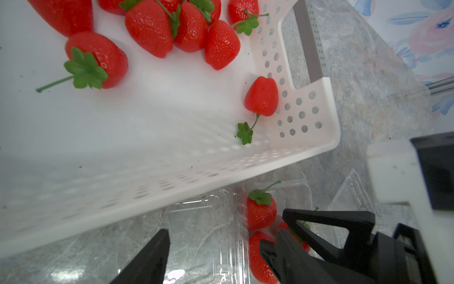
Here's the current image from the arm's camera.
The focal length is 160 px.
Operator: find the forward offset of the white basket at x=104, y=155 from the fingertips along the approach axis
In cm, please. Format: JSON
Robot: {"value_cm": 5.9}
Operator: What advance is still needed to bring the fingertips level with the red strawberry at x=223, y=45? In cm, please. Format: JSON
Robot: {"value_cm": 13.2}
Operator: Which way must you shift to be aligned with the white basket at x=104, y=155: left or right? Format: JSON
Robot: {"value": "left"}
